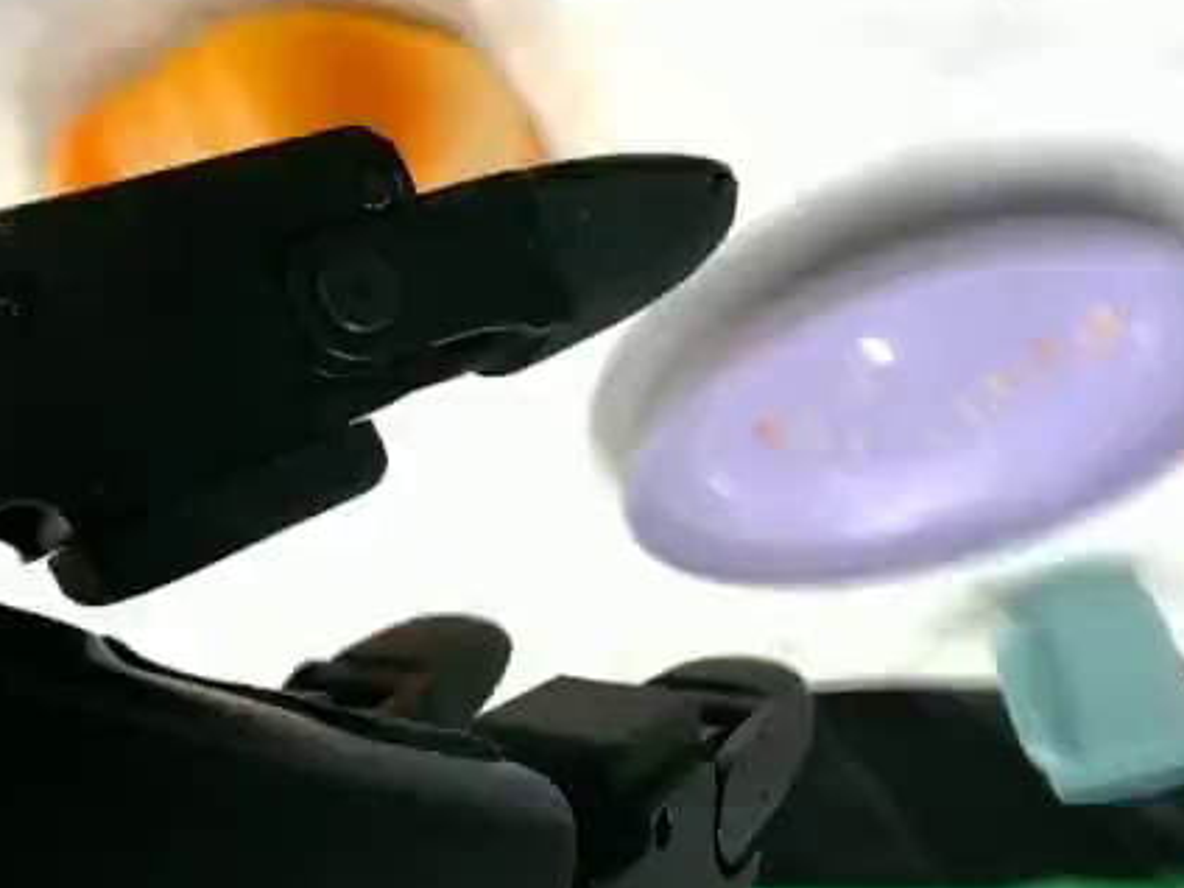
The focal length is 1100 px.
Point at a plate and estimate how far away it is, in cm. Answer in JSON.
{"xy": [942, 400], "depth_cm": 34.9}
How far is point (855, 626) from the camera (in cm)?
52.8
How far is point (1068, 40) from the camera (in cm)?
24.4
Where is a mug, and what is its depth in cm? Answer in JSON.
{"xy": [1096, 682], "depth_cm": 51.1}
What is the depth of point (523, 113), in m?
0.228
